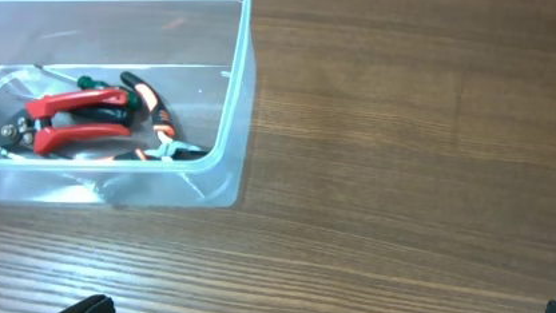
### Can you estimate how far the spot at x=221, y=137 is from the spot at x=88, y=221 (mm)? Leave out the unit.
163

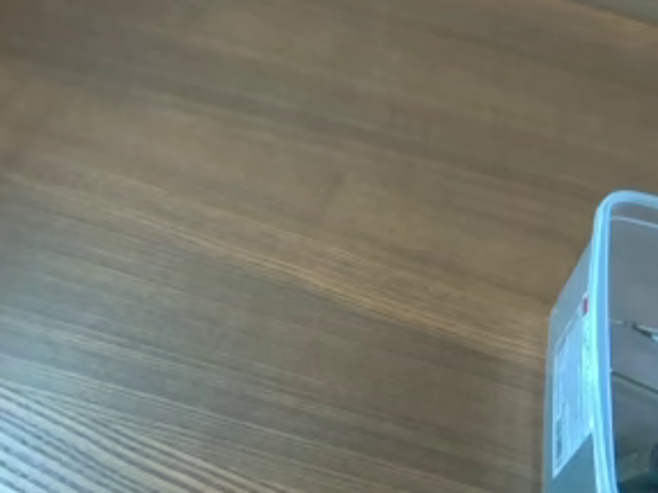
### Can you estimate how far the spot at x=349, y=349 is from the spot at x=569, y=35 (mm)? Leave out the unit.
368

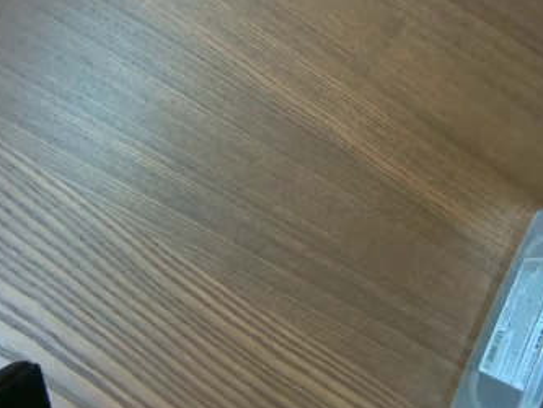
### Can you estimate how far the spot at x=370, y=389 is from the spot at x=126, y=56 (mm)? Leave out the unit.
273

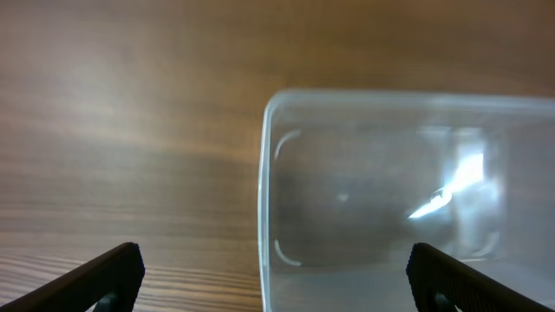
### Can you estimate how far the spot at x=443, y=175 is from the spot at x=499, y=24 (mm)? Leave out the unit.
202

